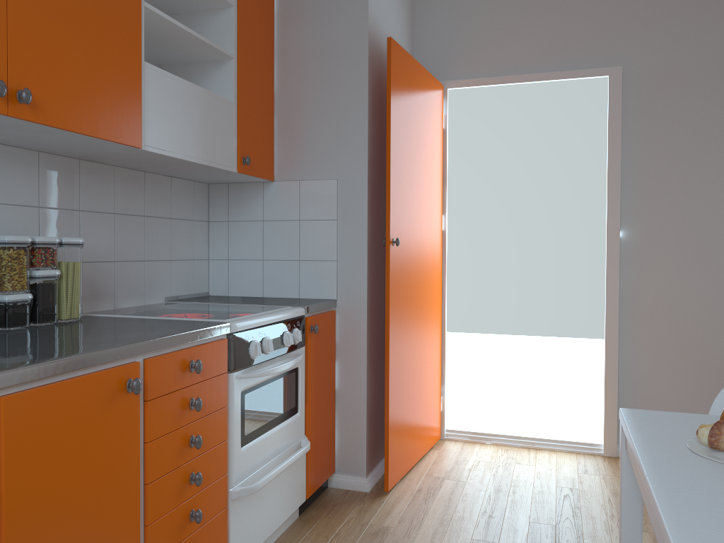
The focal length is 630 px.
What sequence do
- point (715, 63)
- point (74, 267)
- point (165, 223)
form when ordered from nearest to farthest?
point (74, 267) → point (165, 223) → point (715, 63)

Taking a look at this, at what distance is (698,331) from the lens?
3206mm

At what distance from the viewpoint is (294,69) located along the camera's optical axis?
9.57 feet

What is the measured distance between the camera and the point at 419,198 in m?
3.16

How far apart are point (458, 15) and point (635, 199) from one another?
1.42 metres

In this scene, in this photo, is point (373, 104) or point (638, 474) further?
point (373, 104)

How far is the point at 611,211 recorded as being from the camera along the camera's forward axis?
330cm

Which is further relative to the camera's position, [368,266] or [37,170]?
[368,266]

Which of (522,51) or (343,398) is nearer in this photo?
(343,398)

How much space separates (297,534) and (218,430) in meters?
0.77

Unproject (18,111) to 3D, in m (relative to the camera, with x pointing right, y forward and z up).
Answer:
(-0.81, 1.55, 0.38)

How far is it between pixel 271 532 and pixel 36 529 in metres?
1.15

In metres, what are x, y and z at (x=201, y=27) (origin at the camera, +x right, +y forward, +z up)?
(-0.60, 2.64, 1.00)

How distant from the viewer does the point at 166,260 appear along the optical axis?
2759 millimetres

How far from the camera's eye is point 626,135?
3298 mm

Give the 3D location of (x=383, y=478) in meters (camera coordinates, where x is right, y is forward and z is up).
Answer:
(0.19, 2.99, -1.02)

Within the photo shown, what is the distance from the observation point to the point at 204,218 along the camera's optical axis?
3045mm

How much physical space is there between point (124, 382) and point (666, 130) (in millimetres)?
2971

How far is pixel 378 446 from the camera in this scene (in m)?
3.03

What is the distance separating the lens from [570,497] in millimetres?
2772

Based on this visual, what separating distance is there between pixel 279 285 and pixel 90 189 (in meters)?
0.98

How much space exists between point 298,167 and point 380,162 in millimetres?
400

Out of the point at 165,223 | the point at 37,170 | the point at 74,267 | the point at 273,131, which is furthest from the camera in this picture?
the point at 273,131
